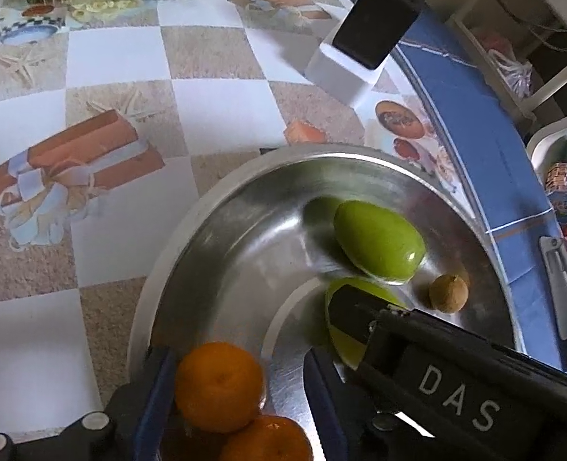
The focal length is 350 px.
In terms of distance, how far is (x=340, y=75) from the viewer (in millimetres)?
237

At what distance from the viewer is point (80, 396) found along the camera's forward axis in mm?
123

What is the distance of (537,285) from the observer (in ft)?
0.933

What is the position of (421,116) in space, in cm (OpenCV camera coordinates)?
(12.7, -10.3, 29.2)

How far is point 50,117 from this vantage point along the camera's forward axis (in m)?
0.162

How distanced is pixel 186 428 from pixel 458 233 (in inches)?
7.72

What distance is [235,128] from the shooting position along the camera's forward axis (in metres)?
0.206

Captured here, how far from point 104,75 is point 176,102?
0.051 meters

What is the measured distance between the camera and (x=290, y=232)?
191 millimetres

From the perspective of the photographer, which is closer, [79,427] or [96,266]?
[79,427]

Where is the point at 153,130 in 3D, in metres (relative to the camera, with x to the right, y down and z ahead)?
(-0.071, -0.058, 0.185)

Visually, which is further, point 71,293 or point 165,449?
point 71,293

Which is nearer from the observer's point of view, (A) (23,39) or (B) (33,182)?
(B) (33,182)

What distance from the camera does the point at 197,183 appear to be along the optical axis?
0.182 meters

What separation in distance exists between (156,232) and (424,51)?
0.370 meters

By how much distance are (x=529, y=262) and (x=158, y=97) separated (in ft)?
1.153

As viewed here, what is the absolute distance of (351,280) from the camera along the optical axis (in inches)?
6.92

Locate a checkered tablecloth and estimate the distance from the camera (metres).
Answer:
(127, 98), 0.186 metres
